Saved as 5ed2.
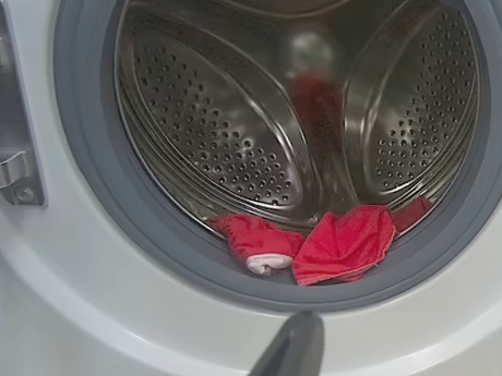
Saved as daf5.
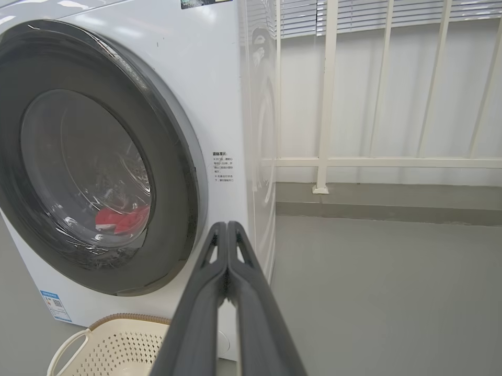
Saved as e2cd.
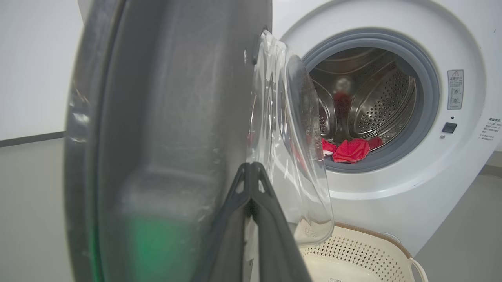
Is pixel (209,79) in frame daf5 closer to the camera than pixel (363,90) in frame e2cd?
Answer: yes
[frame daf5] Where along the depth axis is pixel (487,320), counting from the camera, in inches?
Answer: 25.3
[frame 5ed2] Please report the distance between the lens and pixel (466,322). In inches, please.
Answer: 17.0
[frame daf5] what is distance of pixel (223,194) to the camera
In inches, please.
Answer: 15.0
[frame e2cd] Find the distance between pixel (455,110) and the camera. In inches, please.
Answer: 14.1
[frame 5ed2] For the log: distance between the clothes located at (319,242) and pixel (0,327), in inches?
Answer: 9.7
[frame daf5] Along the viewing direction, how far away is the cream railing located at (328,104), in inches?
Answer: 41.0
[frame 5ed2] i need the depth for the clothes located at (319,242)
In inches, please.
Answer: 18.8
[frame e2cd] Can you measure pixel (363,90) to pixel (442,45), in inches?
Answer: 13.7
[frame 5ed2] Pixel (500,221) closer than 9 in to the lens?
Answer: no
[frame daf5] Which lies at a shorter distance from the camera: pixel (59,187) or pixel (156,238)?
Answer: pixel (156,238)
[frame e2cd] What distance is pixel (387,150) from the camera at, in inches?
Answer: 17.9
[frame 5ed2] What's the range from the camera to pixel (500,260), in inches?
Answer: 16.1
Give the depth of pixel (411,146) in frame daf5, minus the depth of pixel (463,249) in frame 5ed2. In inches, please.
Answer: 28.6
